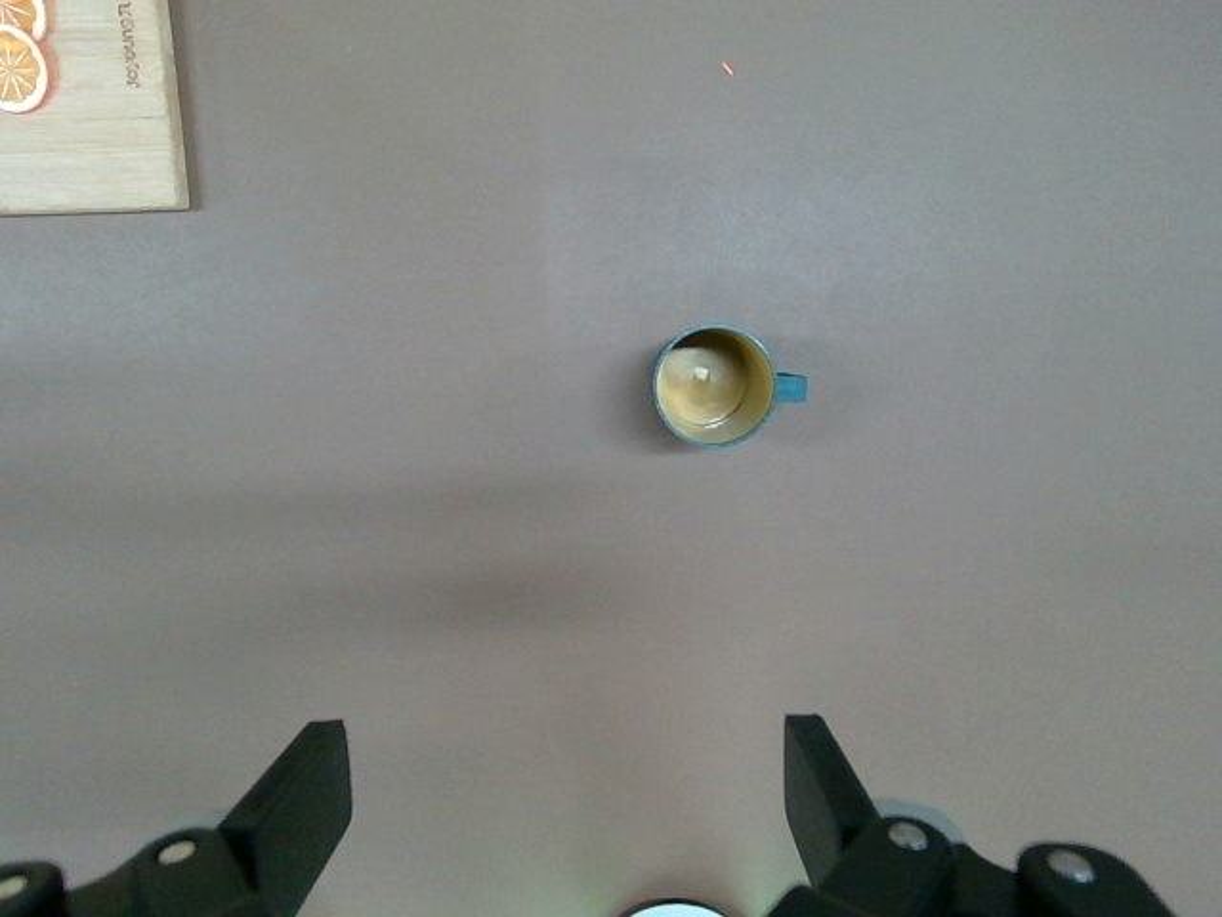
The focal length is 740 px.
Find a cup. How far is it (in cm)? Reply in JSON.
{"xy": [718, 386], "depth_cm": 58.1}
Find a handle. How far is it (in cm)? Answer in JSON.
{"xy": [791, 386], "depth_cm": 56.1}
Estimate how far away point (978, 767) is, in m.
0.62
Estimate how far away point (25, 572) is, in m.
0.62
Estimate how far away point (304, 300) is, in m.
0.58
